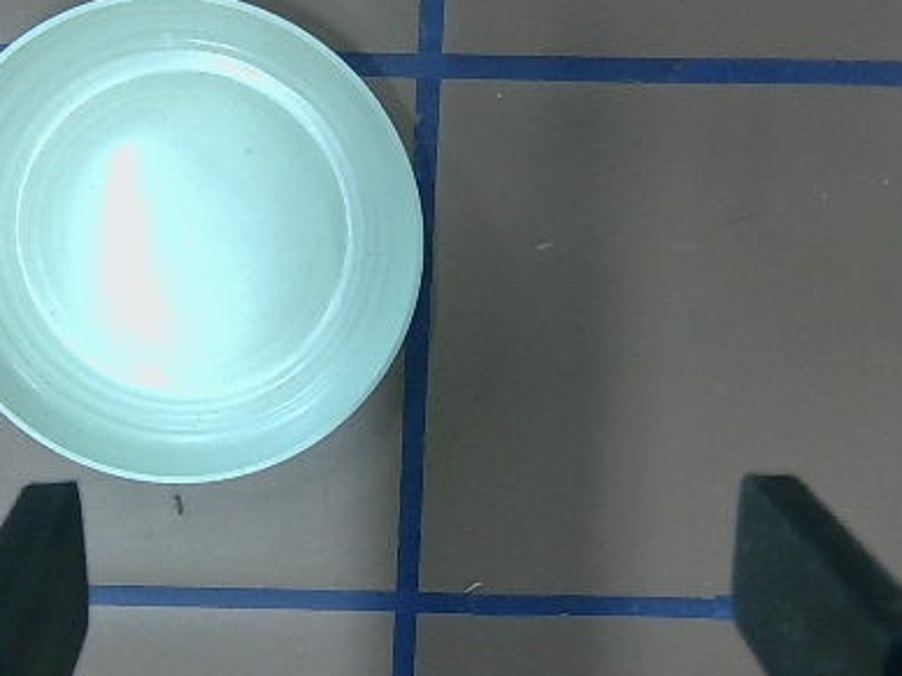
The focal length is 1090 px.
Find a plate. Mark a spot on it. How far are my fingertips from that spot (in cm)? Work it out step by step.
Where the fingertips would meet: at (407, 506), depth ≈ 15.9 cm
Plate: at (175, 235), depth ≈ 44.5 cm
Forward = object depth − fingertip depth = 44.5 − 15.9 = 28.6 cm
Right of the fingertips ≈ -7.5 cm
Down from the fingertips ≈ -4.1 cm
Total distance = √(forward² + right² + down²) = √(28.6² + (-7.5)² + (-4.1)²) = 29.8 cm
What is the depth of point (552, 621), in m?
0.48
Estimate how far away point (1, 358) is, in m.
0.44
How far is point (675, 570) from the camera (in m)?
0.48
